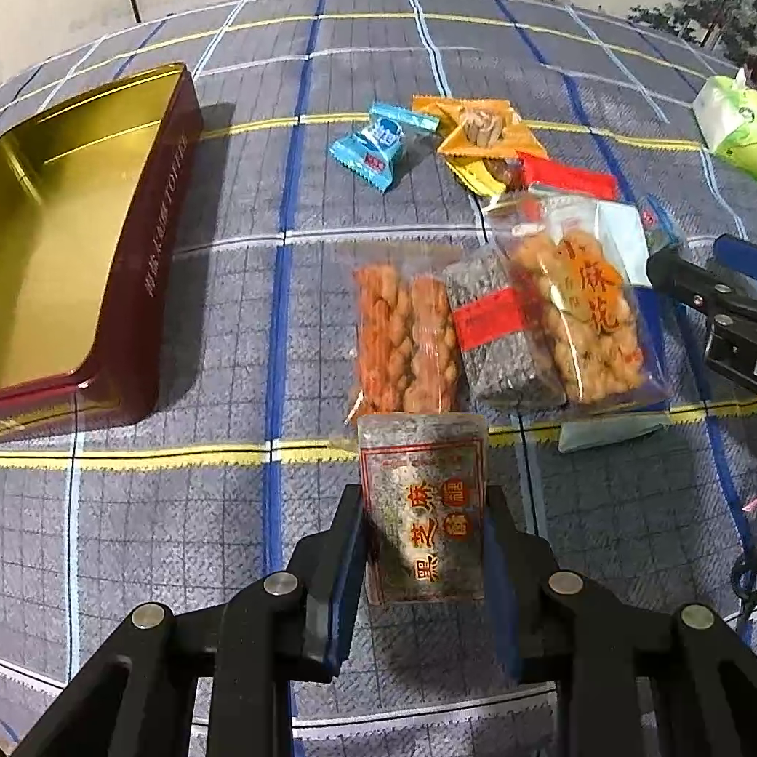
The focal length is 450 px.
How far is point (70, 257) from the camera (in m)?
0.20
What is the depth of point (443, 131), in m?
0.24
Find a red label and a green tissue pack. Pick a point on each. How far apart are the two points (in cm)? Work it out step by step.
Red label: at (489, 318), depth: about 16.5 cm
Green tissue pack: at (743, 124), depth: about 25.7 cm
Gap across the image: about 31.1 cm
Depth gap = 25.7 - 16.5 = 9.2 cm
Total distance = sqrt(gap across the image^2 + depth gap^2) = sqrt(31.1^2 + 9.2^2) = 32.4 cm
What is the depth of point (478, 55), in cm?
29.8
